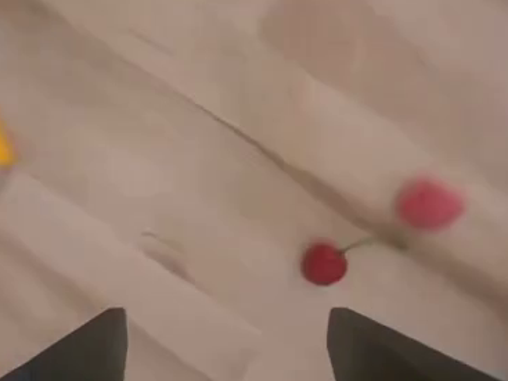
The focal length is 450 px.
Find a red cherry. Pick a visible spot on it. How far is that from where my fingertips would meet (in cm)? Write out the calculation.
Where the fingertips would meet: pixel (235, 322), depth ≈ 10.9 cm
Red cherry: pixel (323, 265), depth ≈ 26.0 cm
Forward = object depth - fingertip depth = 26.0 - 10.9 = 15.1 cm
Right of the fingertips ≈ 6.5 cm
Down from the fingertips ≈ -0.7 cm
Total distance = √(forward² + right² + down²) = √(15.1² + 6.5² + (-0.7)²) = 16.5 cm
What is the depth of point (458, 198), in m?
0.251
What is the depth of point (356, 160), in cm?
25.4
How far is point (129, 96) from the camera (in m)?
0.264
